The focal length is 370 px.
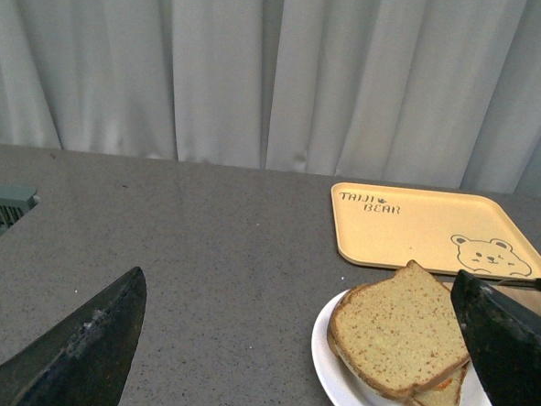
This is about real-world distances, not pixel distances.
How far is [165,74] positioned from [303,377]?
1.893ft

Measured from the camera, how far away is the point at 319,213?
2.097ft

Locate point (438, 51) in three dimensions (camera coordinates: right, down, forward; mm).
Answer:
(280, -252, 620)

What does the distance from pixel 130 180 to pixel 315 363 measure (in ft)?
1.65

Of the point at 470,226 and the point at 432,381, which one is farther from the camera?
the point at 470,226

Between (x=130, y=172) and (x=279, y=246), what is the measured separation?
0.35 meters

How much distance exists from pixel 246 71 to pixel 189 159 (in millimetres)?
220

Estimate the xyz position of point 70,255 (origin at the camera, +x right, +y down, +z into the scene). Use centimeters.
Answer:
(-28.1, 7.3, 50.2)

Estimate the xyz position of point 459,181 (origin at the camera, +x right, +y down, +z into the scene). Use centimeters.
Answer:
(38.4, -4.2, 74.6)

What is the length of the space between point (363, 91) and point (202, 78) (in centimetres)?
29.1

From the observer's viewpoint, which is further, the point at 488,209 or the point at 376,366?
the point at 488,209

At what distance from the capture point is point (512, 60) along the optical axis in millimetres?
639

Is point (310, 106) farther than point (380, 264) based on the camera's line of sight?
Yes

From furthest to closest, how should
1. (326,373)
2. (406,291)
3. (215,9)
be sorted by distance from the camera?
1. (215,9)
2. (406,291)
3. (326,373)

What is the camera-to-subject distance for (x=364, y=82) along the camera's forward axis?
25.23 inches

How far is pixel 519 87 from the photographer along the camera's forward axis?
654mm

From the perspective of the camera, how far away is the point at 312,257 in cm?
53.5

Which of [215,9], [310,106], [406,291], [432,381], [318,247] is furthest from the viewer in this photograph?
[310,106]

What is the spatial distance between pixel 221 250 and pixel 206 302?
0.337ft

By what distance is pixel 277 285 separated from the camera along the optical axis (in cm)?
48.0

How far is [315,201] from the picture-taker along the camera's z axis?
0.68m

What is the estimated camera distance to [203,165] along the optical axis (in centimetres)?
76.6

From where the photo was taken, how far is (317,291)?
47.5 cm
